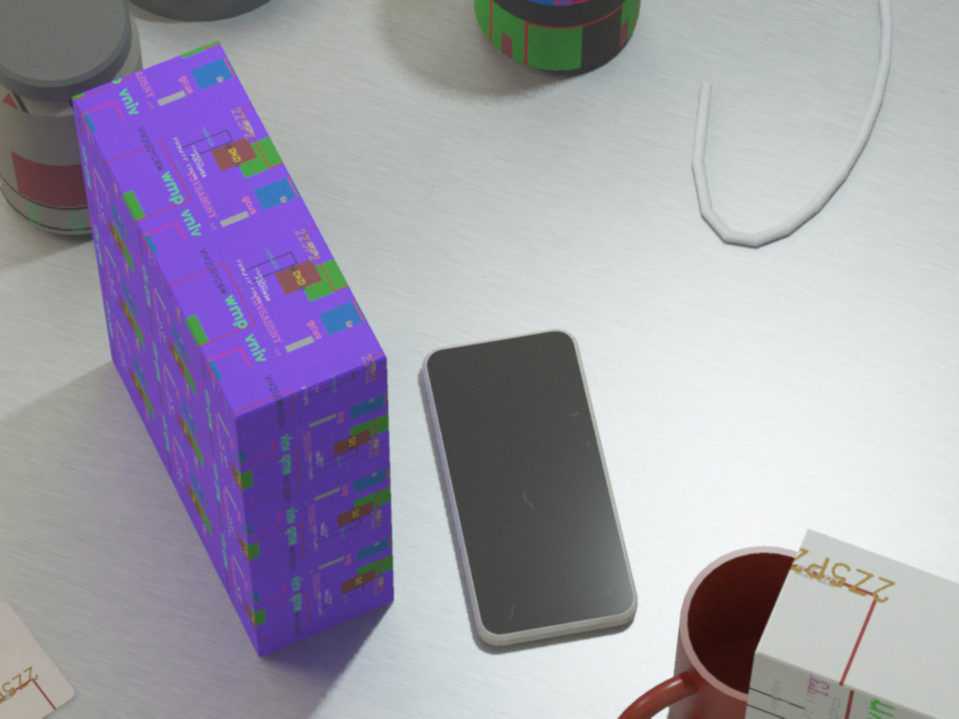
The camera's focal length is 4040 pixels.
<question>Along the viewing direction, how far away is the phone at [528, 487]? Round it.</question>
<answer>The camera is 1.7 meters from the phone at [528, 487].</answer>
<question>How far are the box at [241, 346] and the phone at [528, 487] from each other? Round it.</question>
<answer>approx 0.2 meters</answer>
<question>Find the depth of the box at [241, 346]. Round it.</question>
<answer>It's about 1.5 meters away.</answer>
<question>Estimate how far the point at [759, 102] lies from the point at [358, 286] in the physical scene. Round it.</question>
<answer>It's about 0.2 meters.</answer>
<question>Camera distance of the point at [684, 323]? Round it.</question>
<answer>It's about 1.7 meters away.</answer>
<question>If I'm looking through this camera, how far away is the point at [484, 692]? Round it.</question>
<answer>About 1.7 meters.</answer>
